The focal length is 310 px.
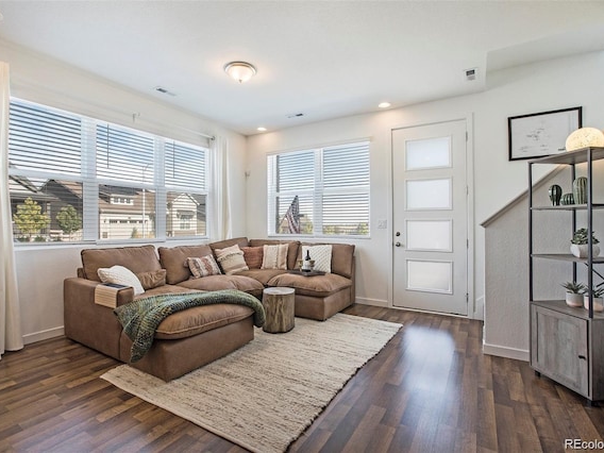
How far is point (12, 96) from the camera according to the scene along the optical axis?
110 inches

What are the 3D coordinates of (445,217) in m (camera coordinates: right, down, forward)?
(1.84, -0.12, 4.04)

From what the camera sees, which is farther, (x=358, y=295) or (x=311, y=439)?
(x=358, y=295)

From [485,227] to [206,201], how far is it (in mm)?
3817

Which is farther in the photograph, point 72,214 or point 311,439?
point 72,214

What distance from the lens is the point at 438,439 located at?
1.65m

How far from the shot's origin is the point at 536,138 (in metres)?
3.51

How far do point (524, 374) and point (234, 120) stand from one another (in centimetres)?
456

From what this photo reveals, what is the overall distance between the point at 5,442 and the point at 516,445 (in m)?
2.63

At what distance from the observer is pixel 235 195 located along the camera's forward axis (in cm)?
536

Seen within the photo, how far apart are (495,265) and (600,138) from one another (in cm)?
117

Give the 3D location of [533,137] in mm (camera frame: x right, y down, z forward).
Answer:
(2577, -991, 3529)

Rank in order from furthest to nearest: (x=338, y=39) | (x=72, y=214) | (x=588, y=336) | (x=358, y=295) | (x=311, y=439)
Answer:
1. (x=358, y=295)
2. (x=72, y=214)
3. (x=338, y=39)
4. (x=588, y=336)
5. (x=311, y=439)

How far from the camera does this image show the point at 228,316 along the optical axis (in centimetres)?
257

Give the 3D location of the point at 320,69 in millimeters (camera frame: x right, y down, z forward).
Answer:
(186, -1609, 3179)

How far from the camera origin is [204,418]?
1.78 meters

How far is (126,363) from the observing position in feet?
8.08

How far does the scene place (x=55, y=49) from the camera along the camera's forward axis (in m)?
2.77

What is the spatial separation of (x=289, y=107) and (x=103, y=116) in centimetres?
227

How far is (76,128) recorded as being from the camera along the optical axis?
130 inches

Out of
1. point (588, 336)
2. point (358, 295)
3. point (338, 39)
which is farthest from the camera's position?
point (358, 295)

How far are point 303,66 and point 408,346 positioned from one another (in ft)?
9.55

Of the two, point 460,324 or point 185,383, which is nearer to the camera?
point 185,383
